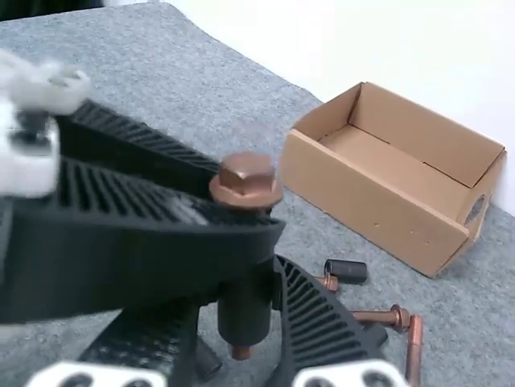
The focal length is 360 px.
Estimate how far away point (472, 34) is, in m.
0.401
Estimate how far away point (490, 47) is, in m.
0.396
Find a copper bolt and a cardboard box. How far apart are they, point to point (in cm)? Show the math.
Copper bolt: pixel (245, 185), depth ~ 9.9 cm
Cardboard box: pixel (394, 169), depth ~ 45.7 cm
Difference across the image ~ 17.0 cm
Depth difference = 45.7 - 9.9 = 35.8 cm
Total distance = sqrt(difference across the image**2 + depth difference**2) = sqrt(17.0**2 + 35.8**2) = 39.6 cm
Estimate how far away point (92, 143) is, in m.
0.095
